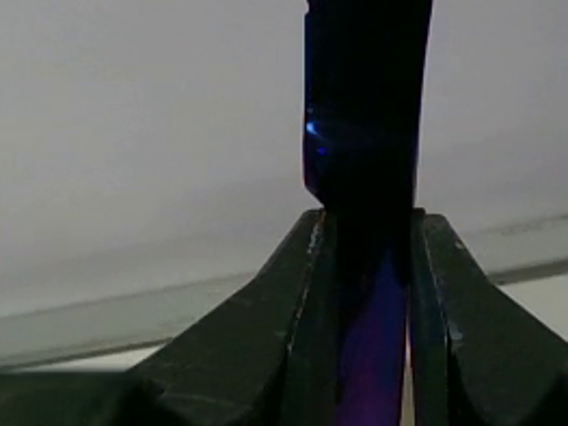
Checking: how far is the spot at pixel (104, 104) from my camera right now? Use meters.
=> 0.304 m
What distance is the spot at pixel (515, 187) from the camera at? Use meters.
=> 0.347 m
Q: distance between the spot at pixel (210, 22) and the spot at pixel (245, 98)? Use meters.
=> 0.038 m
